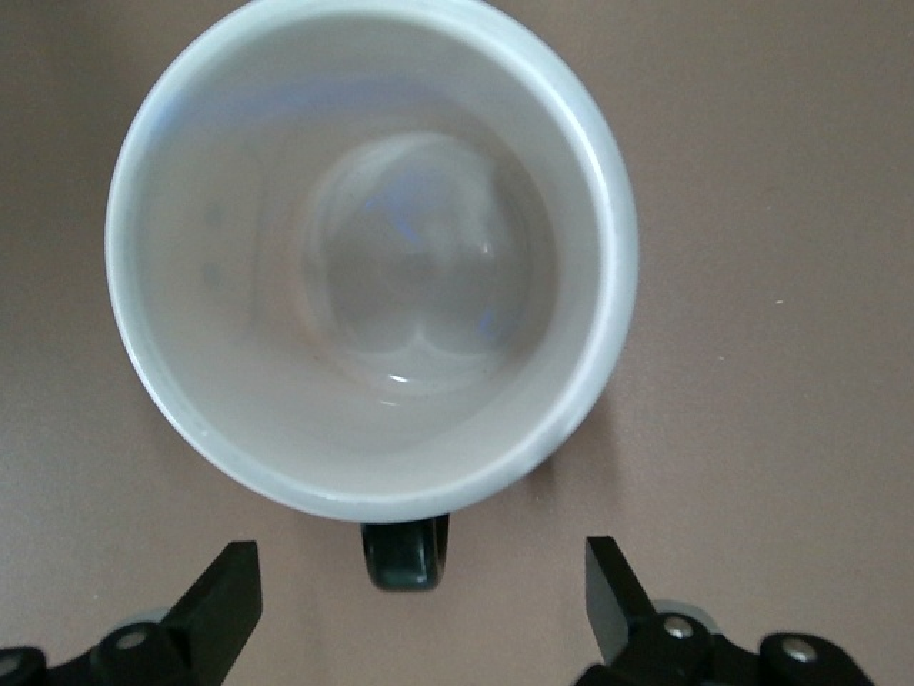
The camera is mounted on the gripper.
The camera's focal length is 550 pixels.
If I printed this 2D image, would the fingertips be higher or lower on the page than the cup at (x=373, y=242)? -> lower
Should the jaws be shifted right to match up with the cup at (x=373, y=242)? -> no
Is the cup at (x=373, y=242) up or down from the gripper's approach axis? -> up
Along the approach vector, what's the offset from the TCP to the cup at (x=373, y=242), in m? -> 0.028
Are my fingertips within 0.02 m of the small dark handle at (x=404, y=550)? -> no
